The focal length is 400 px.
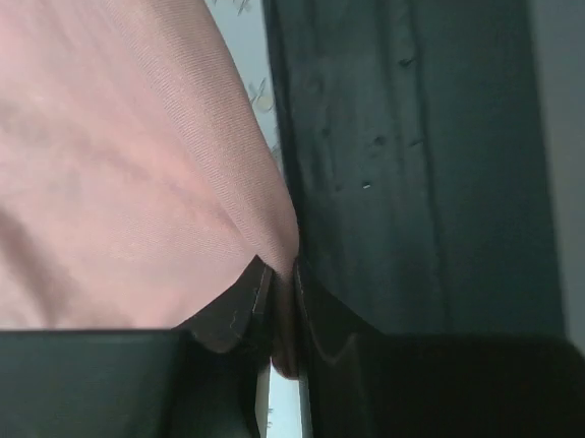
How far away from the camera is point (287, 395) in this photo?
20.0cm

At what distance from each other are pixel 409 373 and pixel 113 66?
18.3 centimetres

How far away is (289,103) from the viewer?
0.191 metres

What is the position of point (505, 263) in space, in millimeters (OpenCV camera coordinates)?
(99, 21, 187)

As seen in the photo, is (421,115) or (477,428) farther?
(421,115)

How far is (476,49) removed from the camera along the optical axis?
0.182 m

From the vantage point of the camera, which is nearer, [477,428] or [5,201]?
[477,428]

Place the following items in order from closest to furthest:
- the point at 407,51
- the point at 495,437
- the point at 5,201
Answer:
1. the point at 495,437
2. the point at 407,51
3. the point at 5,201

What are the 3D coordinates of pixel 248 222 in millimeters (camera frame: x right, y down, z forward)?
(-16, 1, 147)

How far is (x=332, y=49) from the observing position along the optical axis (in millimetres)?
187

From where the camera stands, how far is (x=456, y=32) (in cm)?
18.2

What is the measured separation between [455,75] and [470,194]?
0.182 ft

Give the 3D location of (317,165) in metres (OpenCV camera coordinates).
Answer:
(0.012, -0.026, 0.191)

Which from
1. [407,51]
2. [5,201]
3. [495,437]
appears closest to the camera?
[495,437]

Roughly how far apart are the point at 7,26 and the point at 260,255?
0.166m

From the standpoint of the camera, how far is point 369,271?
192 millimetres

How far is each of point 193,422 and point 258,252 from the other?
98mm

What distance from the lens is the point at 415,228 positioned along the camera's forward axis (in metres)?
0.189

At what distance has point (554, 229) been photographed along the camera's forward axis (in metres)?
0.184

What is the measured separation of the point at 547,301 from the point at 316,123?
136mm

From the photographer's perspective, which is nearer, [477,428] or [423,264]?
[477,428]

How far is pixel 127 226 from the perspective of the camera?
19.3cm

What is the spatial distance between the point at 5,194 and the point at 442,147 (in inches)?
8.77
